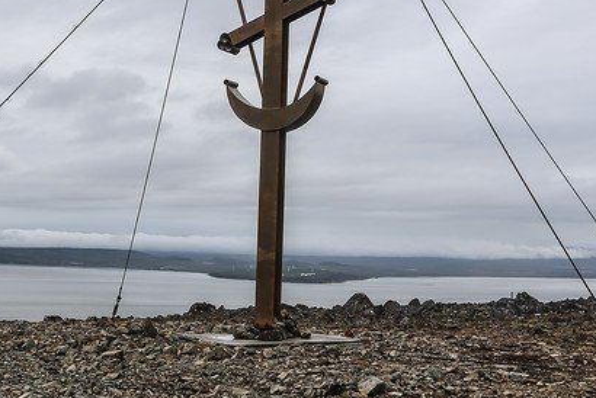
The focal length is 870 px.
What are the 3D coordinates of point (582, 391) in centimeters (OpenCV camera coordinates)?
(337, 224, 1079)

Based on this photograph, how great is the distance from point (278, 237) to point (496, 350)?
378 centimetres

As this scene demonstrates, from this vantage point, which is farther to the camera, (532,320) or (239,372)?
(532,320)

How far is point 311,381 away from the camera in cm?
1130

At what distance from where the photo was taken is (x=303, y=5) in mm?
13961

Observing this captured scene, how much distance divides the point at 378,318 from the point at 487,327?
215 cm

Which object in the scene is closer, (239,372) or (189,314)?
(239,372)

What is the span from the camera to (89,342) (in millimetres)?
13676

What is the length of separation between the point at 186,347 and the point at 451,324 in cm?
510

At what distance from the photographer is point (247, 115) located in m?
14.5

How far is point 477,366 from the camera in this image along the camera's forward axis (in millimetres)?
12045

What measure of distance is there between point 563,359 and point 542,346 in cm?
106

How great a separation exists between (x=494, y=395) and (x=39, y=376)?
5821 millimetres

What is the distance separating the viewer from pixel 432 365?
1204cm

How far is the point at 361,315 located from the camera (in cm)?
1739

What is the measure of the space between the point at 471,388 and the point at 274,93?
574 cm

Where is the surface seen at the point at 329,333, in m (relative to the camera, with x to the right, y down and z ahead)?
(0.50, 2.15, 14.65)

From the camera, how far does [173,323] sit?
1626 centimetres

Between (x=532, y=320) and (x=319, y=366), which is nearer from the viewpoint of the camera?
(x=319, y=366)

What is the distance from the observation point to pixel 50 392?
11033 millimetres

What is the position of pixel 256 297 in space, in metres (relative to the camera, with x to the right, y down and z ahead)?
(-0.70, 1.58, 14.69)
